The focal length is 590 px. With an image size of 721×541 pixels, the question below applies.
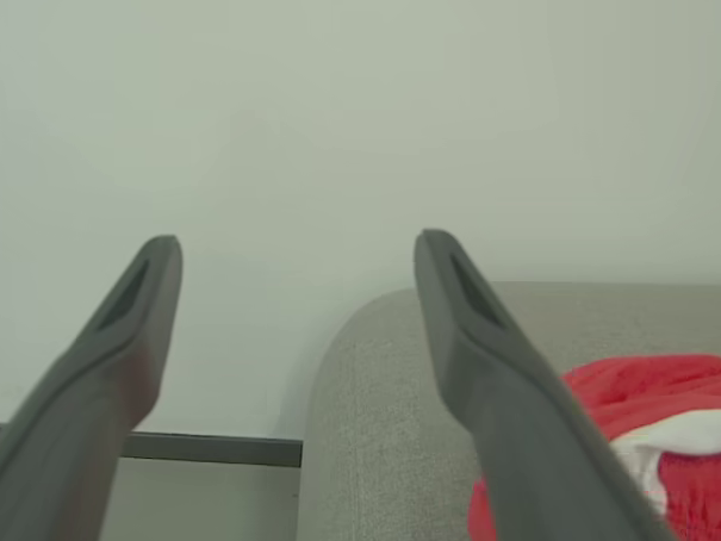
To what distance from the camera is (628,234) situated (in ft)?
1.673

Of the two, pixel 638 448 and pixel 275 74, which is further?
pixel 275 74

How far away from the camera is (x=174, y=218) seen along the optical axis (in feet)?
1.673

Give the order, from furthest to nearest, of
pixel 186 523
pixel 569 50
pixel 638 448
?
1. pixel 186 523
2. pixel 569 50
3. pixel 638 448

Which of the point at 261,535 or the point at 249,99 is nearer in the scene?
the point at 249,99

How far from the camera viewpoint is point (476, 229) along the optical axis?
51.2 centimetres

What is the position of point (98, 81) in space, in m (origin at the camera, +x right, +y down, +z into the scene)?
(-0.204, -0.148, 0.434)

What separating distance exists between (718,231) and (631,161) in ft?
0.320

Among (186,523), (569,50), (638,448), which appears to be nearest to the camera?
(638,448)

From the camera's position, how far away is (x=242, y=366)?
24.33 inches

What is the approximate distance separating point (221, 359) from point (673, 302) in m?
0.400

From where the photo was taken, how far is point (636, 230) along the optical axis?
50.7 centimetres

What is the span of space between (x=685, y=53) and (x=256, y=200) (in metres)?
0.325

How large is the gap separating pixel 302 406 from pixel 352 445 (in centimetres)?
30.4

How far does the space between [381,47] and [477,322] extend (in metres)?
0.369

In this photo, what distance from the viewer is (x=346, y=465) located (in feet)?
1.154

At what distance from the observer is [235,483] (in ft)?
2.279

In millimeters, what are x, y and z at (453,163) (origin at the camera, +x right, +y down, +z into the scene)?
(71, -84, 476)

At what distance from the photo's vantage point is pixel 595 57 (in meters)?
0.427

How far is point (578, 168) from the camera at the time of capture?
477 mm

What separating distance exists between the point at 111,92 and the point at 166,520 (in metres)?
0.466

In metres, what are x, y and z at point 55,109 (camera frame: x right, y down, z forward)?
(-0.247, -0.132, 0.447)

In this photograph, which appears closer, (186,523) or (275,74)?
(275,74)
